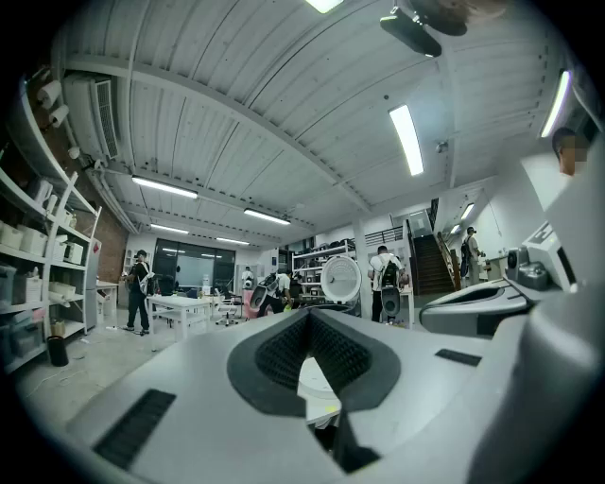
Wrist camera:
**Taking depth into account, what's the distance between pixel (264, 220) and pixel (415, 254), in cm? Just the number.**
596.0

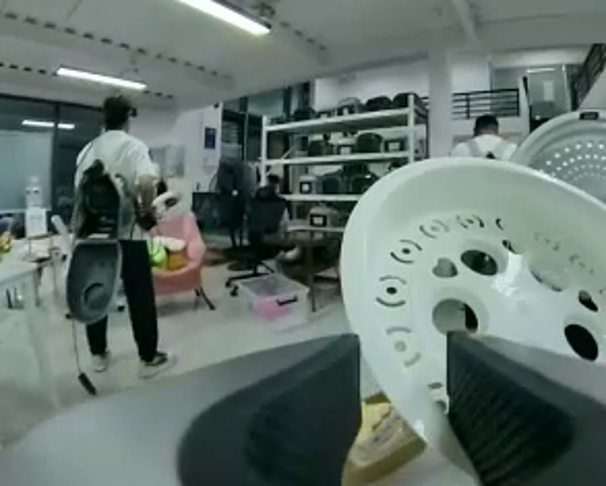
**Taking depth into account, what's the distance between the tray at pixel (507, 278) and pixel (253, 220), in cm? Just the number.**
351.4

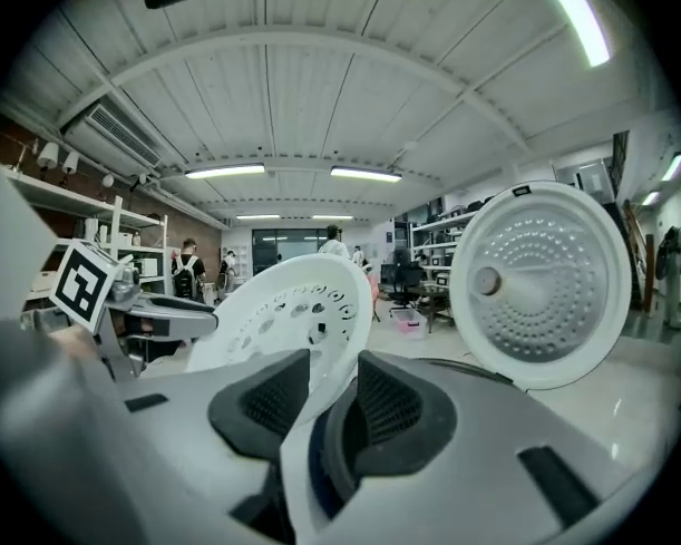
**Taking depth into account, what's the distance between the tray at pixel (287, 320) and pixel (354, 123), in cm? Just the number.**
244.1

